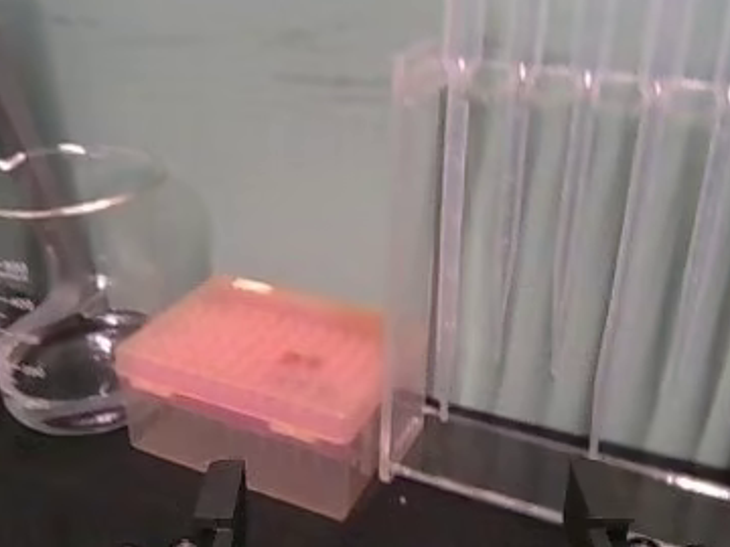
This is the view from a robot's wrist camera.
how far between the point at (x=65, y=197) and the point at (x=15, y=398)
[m]
Answer: 0.099 m
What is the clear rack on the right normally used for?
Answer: Holding tubes upright
Need depth of the pink tip box @ (x=256, y=389) from the camera. [m]
Answer: 0.332 m
In this picture, how far from the camera is the point at (x=15, y=398) (m)?
Answer: 0.377 m
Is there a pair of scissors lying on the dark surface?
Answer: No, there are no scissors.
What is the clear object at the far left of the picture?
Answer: It is a clear glass lab vessel with white markings on its side.
Could you estimate how much farther the point at (x=65, y=197) is from the camera than the point at (x=728, y=77) (m)?
Answer: 0.111 m
